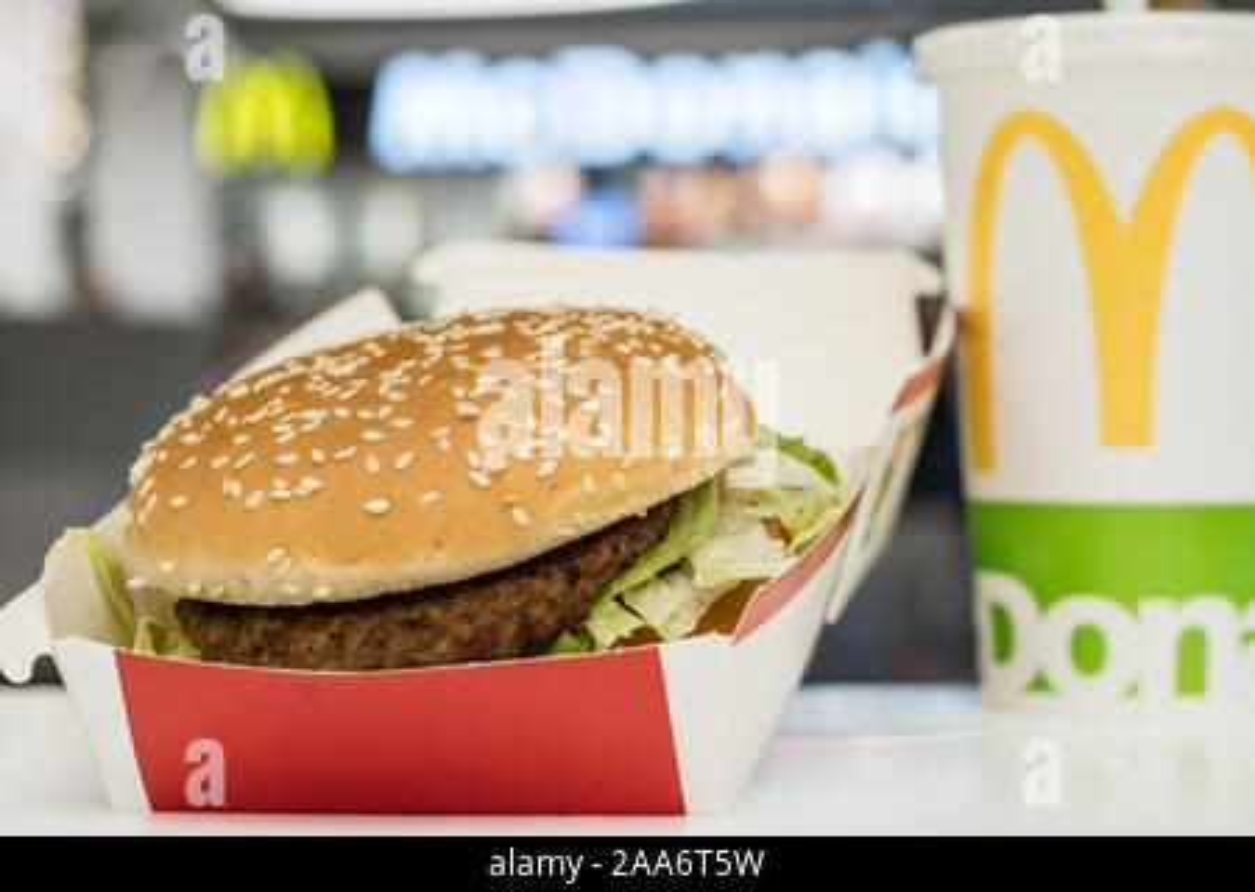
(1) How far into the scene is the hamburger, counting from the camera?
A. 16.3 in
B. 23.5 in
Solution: A.
